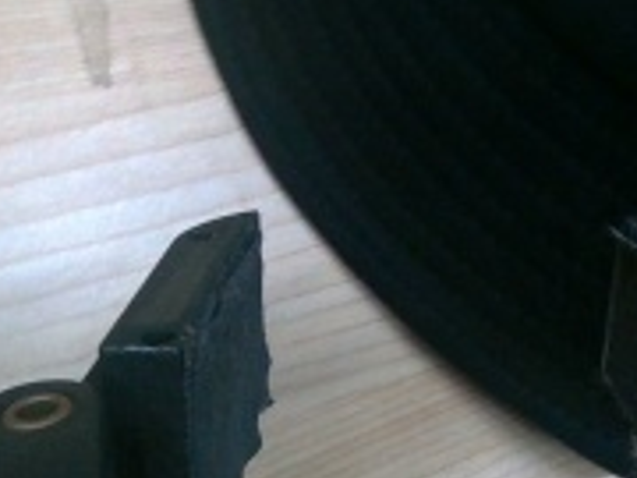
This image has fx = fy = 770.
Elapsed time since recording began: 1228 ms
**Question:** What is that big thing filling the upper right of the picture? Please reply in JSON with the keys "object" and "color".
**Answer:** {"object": "large item with a smooth curved edge, exact identity unclear", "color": "black"}

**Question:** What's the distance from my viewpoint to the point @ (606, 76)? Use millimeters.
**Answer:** about 151 millimetres

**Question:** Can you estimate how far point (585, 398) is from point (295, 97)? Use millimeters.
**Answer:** about 99 millimetres

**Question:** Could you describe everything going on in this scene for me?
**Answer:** A pale, light-brown surface with wood-like grain is seen up close, with a large black item with a curved edge covering much of the right side. Dark gripper fingers poke in from the lower left and the right edge, and the one on the left has a ragged edge and a ring-shaped fitting beside it. A small greyish-tan mark or strip shows near the top left.

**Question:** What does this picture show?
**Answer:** It shows a close-up of dark gripper fingers near a large black, curved-edged item on a light wood-grain surface.

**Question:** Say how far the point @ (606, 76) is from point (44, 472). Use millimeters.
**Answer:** about 129 millimetres

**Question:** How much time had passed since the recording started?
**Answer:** 1228 ms had passed since the recording began.

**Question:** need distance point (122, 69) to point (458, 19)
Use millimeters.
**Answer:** about 87 millimetres

